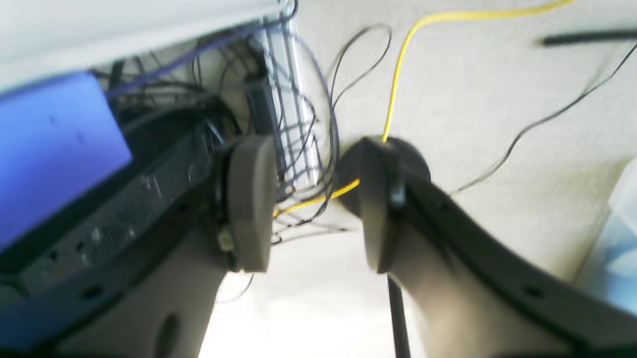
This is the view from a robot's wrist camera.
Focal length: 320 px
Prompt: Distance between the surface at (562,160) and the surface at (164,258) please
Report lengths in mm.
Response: 838 mm

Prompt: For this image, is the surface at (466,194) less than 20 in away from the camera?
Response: no

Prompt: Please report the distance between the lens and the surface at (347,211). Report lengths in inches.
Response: 31.9 in

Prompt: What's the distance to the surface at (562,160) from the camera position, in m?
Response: 0.694 m

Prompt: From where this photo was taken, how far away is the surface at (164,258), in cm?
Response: 6.7 cm

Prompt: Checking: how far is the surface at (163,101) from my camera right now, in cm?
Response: 68.6 cm

